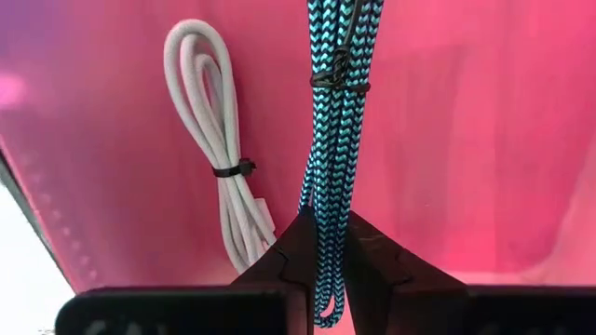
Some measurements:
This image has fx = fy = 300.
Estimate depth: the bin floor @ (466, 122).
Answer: 0.115 m
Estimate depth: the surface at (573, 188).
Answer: 0.116 m
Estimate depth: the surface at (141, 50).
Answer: 0.120 m
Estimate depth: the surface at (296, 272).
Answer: 0.062 m
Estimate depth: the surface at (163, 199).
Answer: 0.140 m
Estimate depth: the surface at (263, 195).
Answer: 0.135 m
